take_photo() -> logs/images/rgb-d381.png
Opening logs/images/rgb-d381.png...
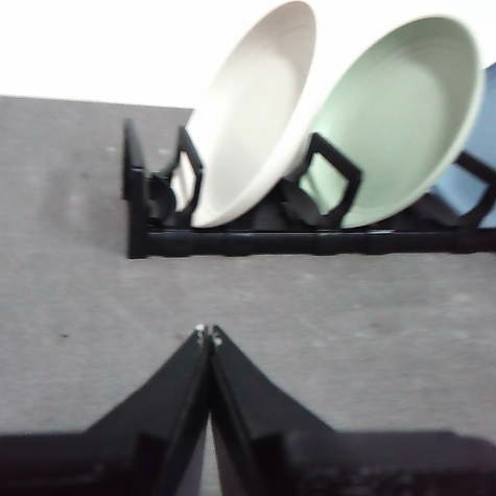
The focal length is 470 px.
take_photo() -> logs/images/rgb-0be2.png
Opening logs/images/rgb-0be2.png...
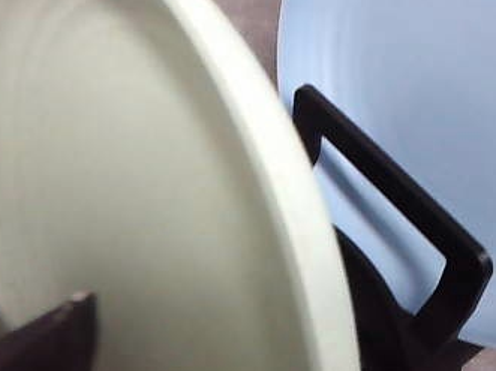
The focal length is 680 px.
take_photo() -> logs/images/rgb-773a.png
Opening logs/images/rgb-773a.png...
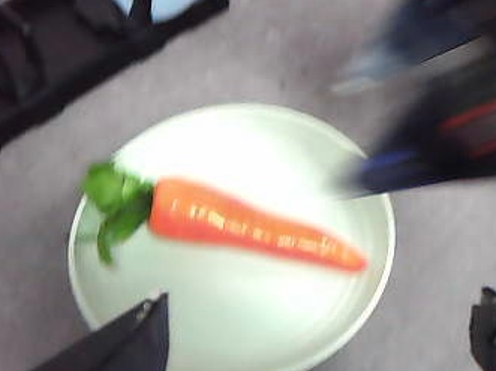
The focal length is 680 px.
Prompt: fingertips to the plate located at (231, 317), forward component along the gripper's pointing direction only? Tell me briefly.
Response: Around 24.3 centimeters forward.

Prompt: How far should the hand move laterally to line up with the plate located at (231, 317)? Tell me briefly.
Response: 5.6 centimeters to the left, roughly.

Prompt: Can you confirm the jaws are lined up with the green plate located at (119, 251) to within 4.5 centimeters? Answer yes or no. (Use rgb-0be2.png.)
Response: no

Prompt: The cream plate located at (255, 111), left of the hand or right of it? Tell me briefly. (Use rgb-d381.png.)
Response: From what I can see, right.

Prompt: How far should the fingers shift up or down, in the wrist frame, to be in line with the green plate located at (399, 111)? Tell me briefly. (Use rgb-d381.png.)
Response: A correction of 3.5 centimeters up.

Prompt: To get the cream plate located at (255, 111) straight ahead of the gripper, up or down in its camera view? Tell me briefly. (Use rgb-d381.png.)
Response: Camera frame says up.

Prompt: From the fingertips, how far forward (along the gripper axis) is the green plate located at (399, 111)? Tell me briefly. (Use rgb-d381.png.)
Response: About 34.0 centimeters, forward only.

